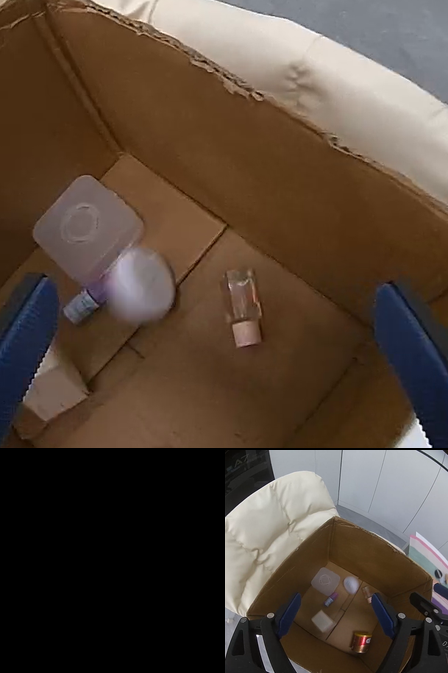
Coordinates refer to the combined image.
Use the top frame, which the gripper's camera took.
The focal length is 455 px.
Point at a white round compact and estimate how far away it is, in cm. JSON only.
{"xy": [141, 283], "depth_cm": 33.7}
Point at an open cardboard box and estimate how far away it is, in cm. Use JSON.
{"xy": [248, 166], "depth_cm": 25.1}
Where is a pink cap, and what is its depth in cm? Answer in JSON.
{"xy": [247, 334], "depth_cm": 32.2}
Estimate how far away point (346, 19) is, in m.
1.027
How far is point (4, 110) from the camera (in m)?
0.302
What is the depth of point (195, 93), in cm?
22.9
